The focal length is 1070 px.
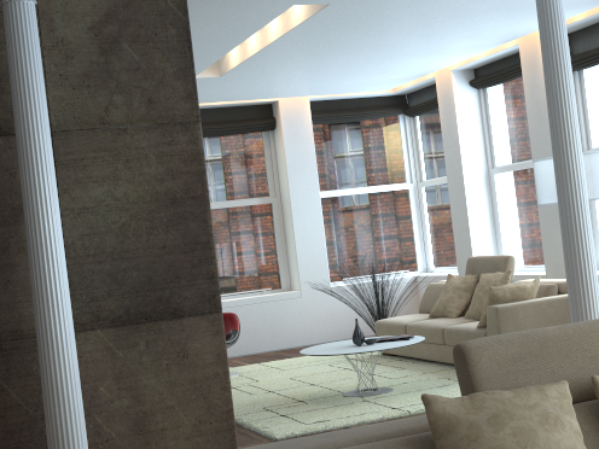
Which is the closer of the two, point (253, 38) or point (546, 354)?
point (546, 354)

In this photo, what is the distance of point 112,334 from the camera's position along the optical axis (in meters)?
5.41

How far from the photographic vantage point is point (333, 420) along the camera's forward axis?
24.9 ft

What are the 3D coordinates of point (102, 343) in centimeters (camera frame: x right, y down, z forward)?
(-99, 60, 539)

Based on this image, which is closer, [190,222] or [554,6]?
[190,222]

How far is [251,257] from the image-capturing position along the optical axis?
13106 millimetres

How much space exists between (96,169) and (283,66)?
17.2ft

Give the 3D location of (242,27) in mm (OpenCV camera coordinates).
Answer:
(-443, -1524, 8263)

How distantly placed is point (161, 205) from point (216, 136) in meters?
7.61

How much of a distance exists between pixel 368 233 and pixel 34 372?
341 inches

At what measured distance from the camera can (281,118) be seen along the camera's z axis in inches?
511

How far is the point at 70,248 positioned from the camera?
5.36 m

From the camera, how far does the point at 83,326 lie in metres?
5.37

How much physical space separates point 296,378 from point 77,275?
4937 millimetres

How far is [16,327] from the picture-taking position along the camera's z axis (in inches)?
207

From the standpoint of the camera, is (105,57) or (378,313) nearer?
(105,57)

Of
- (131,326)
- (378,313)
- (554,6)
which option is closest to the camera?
(131,326)

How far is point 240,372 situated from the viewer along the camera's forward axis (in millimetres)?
11005

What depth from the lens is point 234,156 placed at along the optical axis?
13138mm

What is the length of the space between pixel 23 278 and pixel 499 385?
8.90 ft

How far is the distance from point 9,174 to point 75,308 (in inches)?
29.1

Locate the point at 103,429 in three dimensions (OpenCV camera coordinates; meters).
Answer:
(-0.98, 1.02, 5.37)

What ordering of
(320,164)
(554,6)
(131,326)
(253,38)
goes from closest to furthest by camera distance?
(131,326) → (554,6) → (253,38) → (320,164)
